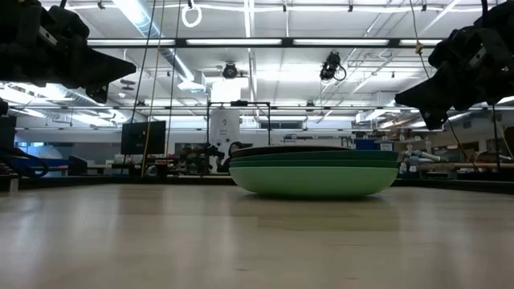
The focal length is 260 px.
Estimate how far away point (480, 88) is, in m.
0.36
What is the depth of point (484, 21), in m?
0.40
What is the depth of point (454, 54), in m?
0.39
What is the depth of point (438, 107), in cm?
39.5
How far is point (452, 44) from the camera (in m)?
0.39
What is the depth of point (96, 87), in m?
0.41
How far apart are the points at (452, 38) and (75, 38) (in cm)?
54.3
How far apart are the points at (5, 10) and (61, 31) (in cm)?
7.4
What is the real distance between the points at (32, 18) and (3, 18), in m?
0.12
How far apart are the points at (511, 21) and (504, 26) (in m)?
0.009
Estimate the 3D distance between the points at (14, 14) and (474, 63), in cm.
63.3
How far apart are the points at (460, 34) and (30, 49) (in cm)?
56.1
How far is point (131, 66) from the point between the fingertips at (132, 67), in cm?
0.6
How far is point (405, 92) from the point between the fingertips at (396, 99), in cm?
1.5
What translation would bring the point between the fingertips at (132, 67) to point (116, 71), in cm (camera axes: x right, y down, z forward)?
-1.8, 1.0, -1.3
